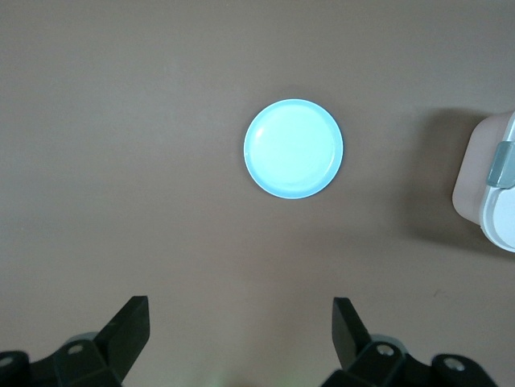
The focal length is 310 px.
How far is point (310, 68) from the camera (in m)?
0.581
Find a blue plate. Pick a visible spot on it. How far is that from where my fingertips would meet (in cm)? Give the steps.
Where the fingertips would meet: at (240, 315), depth ≈ 16.4 cm
Blue plate: at (294, 141), depth ≈ 59.7 cm
Ahead = object depth − fingertip depth = 59.7 − 16.4 = 43.3 cm
Right of the fingertips ≈ 7.5 cm
Down from the fingertips ≈ -16.8 cm
Distance = √(ahead² + right² + down²) = √(43.3² + 7.5² + (-16.8)²) = 47.0 cm
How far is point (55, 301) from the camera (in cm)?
68.9
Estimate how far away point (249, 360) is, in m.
0.679
